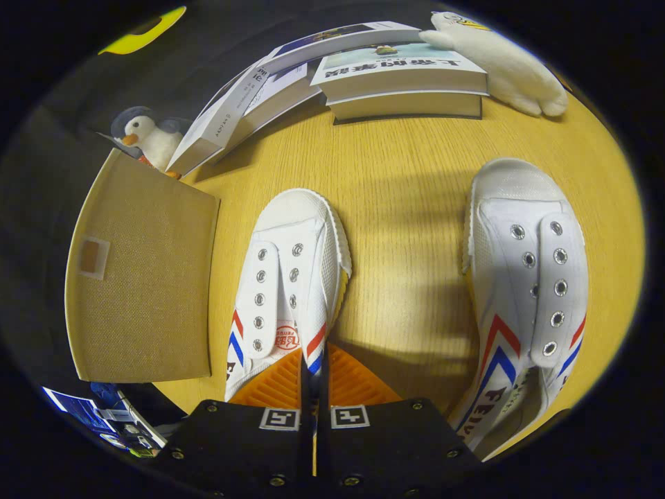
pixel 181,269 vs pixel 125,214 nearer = Pixel 125,214
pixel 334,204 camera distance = 199 mm
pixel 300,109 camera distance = 259 mm
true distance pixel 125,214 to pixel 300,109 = 266 mm
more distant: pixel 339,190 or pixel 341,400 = Pixel 339,190
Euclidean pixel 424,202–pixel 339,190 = 77 mm
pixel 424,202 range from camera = 165 mm
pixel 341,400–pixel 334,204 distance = 171 mm
